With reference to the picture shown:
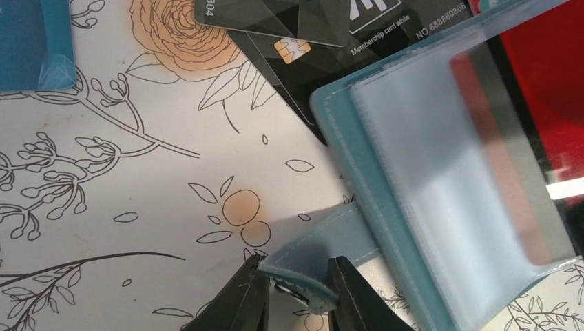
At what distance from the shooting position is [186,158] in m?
0.10

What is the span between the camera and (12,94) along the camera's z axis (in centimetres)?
8.7

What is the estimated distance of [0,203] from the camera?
0.09m

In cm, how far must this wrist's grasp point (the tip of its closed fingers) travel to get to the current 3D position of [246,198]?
2.9

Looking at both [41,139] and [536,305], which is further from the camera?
[536,305]

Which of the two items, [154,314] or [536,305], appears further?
[536,305]

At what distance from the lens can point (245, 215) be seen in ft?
0.32

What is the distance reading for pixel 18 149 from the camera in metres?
0.09

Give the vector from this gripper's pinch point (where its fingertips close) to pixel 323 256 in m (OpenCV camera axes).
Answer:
(0.008, -0.004, 0.004)

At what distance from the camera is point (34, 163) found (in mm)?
87

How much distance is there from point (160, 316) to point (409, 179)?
0.298 ft

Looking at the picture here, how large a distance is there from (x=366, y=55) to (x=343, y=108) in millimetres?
27

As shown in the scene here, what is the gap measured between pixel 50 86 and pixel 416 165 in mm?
118

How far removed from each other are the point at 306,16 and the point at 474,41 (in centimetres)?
5.9

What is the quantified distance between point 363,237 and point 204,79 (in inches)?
2.98

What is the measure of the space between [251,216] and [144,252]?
0.112 ft

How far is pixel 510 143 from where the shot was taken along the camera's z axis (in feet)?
0.34

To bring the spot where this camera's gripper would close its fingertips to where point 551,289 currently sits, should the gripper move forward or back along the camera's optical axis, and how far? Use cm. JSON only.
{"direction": "forward", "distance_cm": 2.7}

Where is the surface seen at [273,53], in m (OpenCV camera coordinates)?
(-0.007, -0.038, 0.103)

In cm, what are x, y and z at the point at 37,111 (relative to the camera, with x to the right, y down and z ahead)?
(-7.6, -1.6, 8.8)

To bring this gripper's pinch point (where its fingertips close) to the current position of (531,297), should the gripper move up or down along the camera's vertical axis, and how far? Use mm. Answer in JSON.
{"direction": "down", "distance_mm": 19}

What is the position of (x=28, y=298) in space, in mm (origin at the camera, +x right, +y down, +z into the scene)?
(-76, 38, 85)

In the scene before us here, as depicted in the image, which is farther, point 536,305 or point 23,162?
point 536,305

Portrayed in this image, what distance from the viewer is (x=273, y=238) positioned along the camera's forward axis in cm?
10.0

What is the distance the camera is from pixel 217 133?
9.8cm
